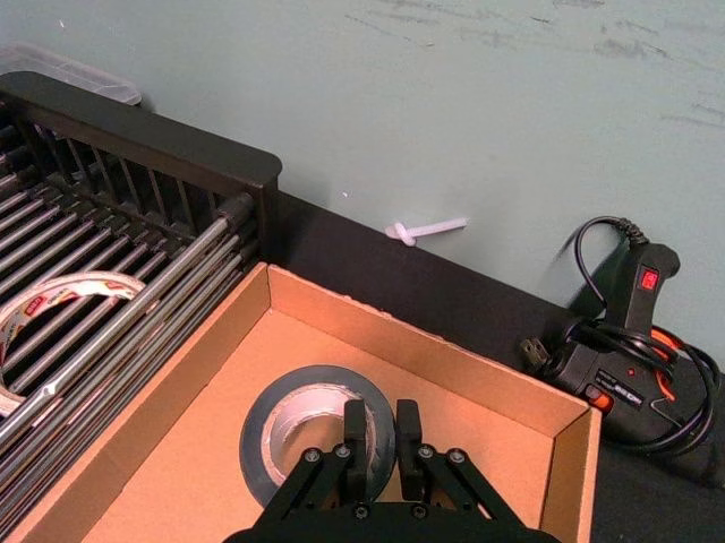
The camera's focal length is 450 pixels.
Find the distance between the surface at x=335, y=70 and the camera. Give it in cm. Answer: 29.1 centimeters or so.
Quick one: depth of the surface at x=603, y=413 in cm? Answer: Close to 23.7 centimeters.
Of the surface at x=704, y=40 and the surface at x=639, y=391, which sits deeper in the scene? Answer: The surface at x=639, y=391 is deeper.
